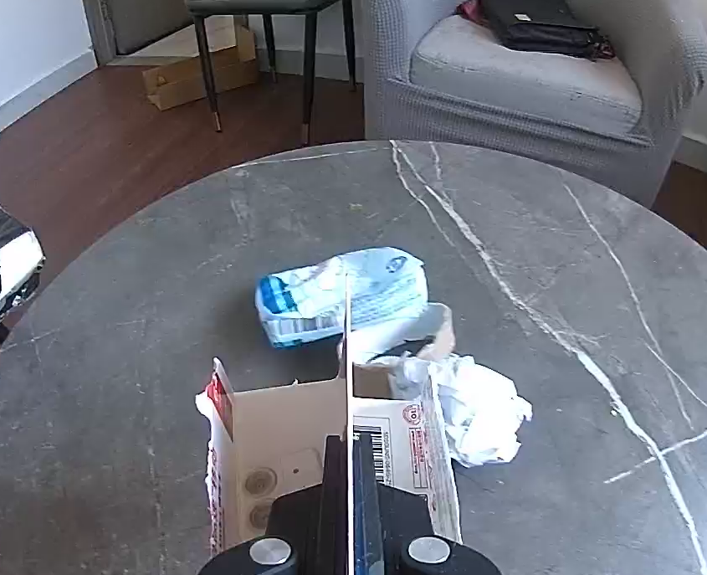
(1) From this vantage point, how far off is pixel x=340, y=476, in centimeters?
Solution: ~10.0 centimeters
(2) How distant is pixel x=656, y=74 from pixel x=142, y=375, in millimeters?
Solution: ~1020 millimeters
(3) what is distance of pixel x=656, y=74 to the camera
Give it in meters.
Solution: ~0.817 meters
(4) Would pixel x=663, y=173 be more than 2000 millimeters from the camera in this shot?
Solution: no
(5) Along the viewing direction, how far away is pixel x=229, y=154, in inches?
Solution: ~54.5 inches
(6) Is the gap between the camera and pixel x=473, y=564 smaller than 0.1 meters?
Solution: yes
